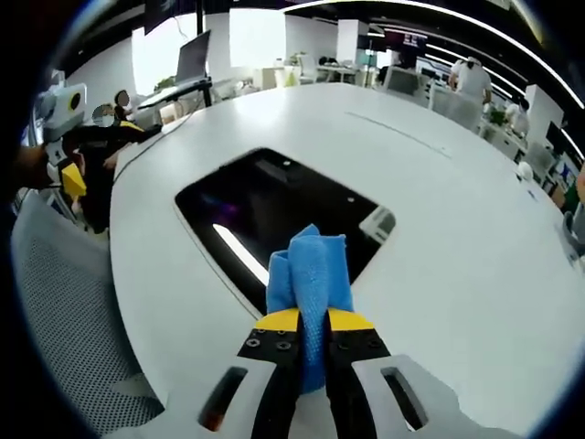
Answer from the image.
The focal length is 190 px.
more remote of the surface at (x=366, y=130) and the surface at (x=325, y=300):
surface at (x=366, y=130)
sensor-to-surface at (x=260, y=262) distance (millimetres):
154
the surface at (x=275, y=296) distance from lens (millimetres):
122
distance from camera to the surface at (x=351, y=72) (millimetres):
2878
